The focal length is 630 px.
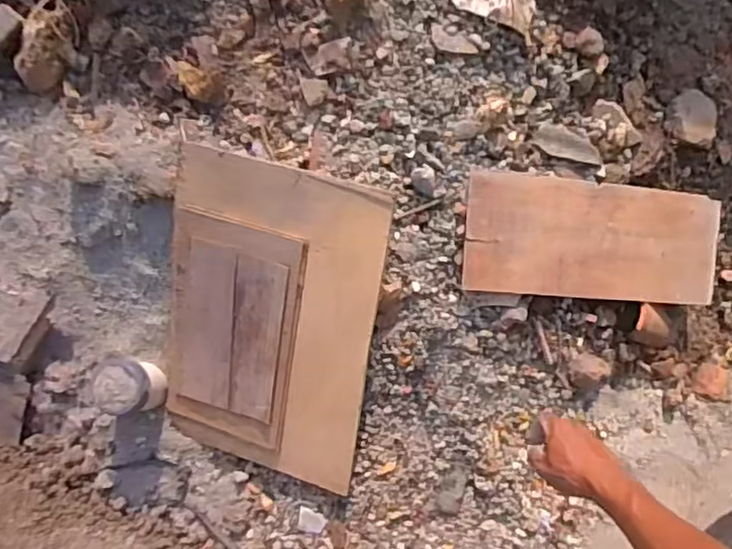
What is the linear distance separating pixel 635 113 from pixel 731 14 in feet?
1.05

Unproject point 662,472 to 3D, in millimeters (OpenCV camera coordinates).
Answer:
(554, 370, 1144)

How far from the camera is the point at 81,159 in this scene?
3.489ft

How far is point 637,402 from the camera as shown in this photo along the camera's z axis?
46.01 inches

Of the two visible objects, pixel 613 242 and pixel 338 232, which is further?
pixel 613 242

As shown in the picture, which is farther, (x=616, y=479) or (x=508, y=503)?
(x=508, y=503)

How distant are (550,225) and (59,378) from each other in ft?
3.02

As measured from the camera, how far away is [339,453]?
107.4cm

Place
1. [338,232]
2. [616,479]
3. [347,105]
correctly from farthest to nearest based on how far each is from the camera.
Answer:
[347,105] > [338,232] > [616,479]

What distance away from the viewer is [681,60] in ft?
3.91

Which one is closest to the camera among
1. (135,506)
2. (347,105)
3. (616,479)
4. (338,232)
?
(616,479)

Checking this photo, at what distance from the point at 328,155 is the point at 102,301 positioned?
0.50 meters

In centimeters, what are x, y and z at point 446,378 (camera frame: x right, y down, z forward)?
(14.1, 18.2, 108.3)

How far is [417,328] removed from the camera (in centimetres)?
106.6

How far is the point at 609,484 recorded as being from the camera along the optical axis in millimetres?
573

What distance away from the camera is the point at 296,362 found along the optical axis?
1.03m

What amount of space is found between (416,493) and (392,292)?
0.38 metres

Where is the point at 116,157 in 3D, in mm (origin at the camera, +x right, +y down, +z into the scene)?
(-405, -190, 1055)

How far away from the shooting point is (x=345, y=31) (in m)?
1.02

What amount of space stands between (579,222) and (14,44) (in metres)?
0.98

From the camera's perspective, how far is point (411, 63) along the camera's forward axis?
3.367ft

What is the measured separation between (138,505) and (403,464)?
503 mm

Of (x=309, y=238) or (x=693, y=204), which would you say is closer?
(x=309, y=238)
